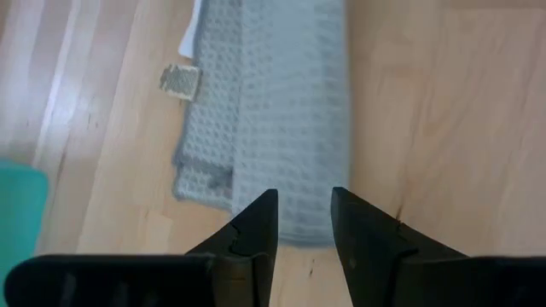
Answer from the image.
| dist the spot at [283, 138] to the small tag at [178, 81] (inches) | 4.4 |
| the spot at [49, 236] range from camera (inches) | 10.0 |
| the small tag at [178, 81] distance to camera (inches) | 8.6 |
| dist the spot at [59, 67] to the spot at [206, 30] (inches) | 7.1 |
